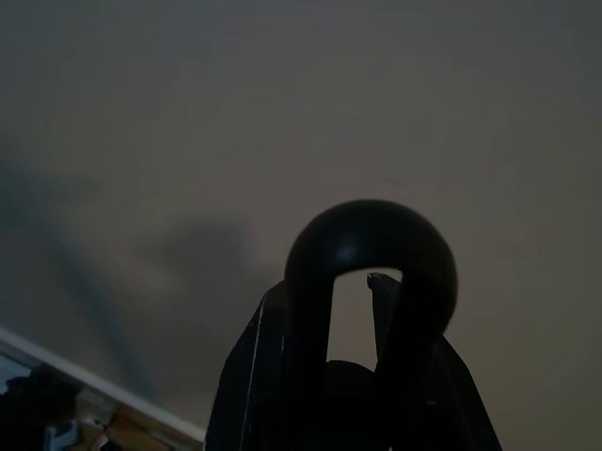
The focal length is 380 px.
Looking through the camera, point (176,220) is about 295 mm away.
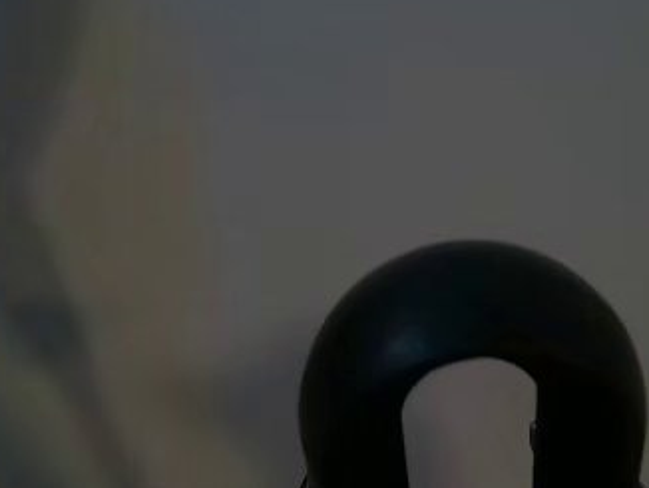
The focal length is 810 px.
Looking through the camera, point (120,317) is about 309 mm away.
